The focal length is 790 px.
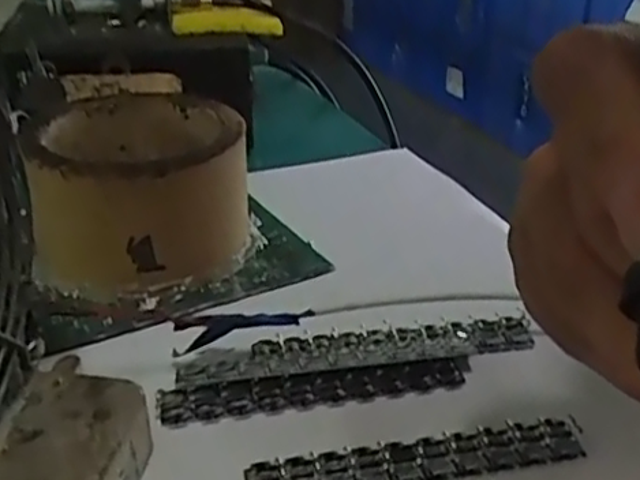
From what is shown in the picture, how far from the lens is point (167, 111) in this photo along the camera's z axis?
38.8 cm

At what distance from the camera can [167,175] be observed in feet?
1.028

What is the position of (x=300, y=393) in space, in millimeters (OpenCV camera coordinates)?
(-7, 54, 277)

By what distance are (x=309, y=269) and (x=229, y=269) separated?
35 millimetres

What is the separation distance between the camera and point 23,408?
23.9 centimetres

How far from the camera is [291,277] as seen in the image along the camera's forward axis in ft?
1.145

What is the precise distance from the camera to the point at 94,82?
432mm

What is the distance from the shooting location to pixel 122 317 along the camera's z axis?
12.70 inches

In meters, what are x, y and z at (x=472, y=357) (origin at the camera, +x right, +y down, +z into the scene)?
(0.058, 0.045, 0.297)

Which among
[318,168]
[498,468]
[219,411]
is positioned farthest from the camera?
[318,168]

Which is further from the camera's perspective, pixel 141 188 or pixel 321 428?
pixel 141 188

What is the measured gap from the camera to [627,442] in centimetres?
25.4

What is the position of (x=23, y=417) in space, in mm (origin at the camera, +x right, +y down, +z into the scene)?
(-88, 53, 236)

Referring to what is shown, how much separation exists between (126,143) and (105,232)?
3.29 inches

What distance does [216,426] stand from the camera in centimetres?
26.8

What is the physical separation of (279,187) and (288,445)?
0.678 ft

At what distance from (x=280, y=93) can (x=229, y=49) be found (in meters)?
0.171

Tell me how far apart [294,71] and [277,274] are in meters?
0.323

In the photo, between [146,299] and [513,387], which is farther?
[146,299]

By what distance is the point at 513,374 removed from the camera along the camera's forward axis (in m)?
0.292

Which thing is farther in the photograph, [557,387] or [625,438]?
[557,387]

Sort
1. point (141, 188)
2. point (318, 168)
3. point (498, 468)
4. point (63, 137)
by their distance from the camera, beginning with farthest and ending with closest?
point (318, 168) → point (63, 137) → point (141, 188) → point (498, 468)
